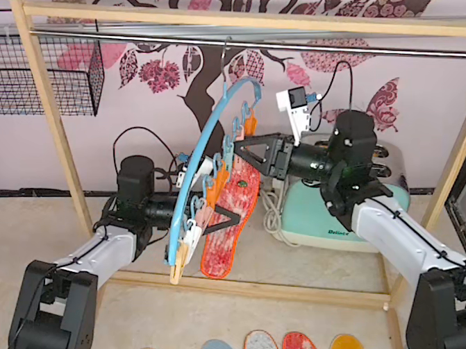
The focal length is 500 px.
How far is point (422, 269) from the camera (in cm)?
60.9
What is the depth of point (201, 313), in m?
1.02
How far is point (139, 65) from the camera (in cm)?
102.9
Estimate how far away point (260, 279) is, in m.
1.08
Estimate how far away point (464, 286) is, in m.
0.62
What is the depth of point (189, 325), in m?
1.01
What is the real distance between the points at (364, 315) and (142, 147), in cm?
57.1
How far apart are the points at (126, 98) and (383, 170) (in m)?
0.56
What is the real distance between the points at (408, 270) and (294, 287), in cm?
42.7
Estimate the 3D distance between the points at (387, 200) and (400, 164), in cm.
40.1
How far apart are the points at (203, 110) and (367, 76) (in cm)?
34.7
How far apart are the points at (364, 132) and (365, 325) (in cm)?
43.6
